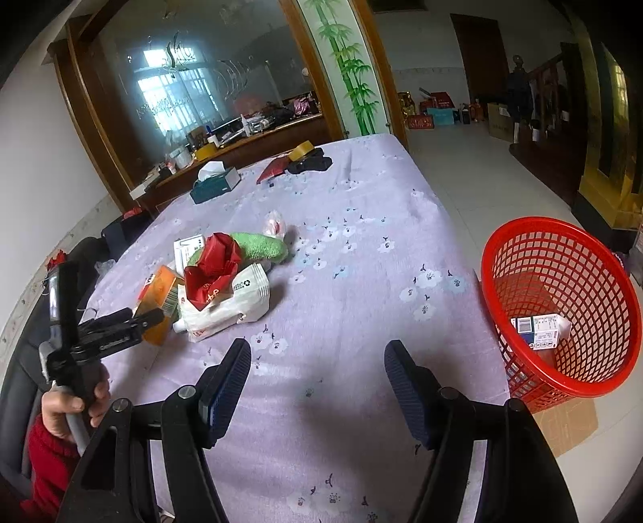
If you stretched a string from the point at (150, 271) straight to the point at (385, 311), how long would it be?
(A) 83.6 cm
(B) 52.0 cm
(B) 52.0 cm
Tell me whether the point at (279, 468) is closer to the camera than the point at (308, 263).
(A) Yes
(B) No
(A) Yes
Which one is farther, camera-wise: the point at (189, 138) or the point at (451, 339)?
(A) the point at (189, 138)
(B) the point at (451, 339)
(A) the point at (189, 138)
What's farther from the viewpoint: the point at (150, 271) or the point at (385, 311)?
(A) the point at (385, 311)
(B) the point at (150, 271)
(B) the point at (150, 271)
Please tell me the depth of the point at (416, 361) as seen from the camera.
(A) 17.2 cm
(B) 10.3 cm
(A) 17.2 cm
